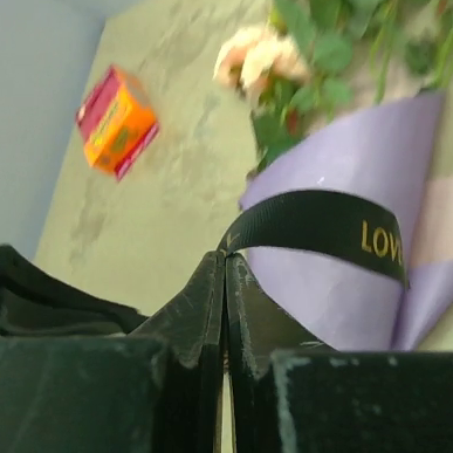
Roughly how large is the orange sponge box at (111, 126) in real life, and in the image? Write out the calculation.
True size ≈ 12.6 cm
Edge pixels: (86, 159), (142, 89)
Size in pixels = √((142 - 86)² + (159 - 89)²) = 90 px
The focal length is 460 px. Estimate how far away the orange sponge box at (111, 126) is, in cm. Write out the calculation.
Distance from the camera = focal length × true size / size in pixels = 460 × 12.6 / 90 = 64.4 cm
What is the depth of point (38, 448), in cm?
2.9
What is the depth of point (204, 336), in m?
0.080
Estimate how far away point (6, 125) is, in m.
0.749
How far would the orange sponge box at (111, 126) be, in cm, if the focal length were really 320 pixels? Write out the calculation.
Distance from the camera = focal length × true size / size in pixels = 320 × 12.6 / 90 = 44.8 cm
